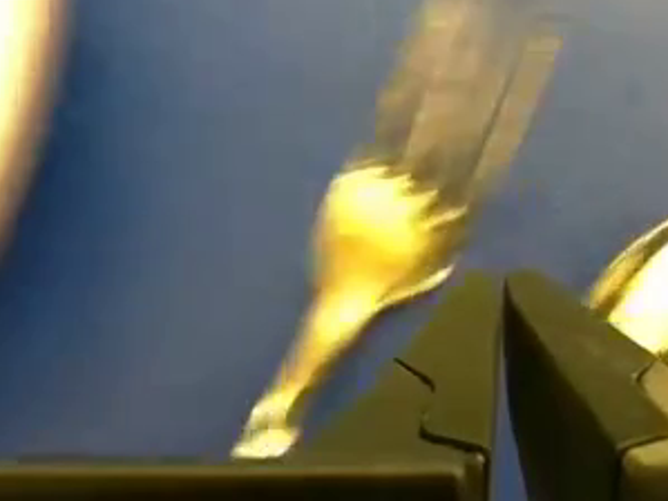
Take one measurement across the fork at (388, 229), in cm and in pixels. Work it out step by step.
Real span ≈ 2.9 cm
Edges: (325, 197), (452, 262)
Apparent span = √((452 − 325)² + (262 − 197)²) = 143 px
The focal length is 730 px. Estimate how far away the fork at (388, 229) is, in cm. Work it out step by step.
Depth = focal length × real span ÷ apparent span = 730 × 2.9 ÷ 143 = 14.8 cm
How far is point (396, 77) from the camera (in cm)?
15.3
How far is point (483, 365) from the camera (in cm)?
7.4
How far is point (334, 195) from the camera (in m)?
0.146
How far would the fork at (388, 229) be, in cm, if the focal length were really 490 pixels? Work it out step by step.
Depth = focal length × real span ÷ apparent span = 490 × 2.9 ÷ 143 = 9.9 cm
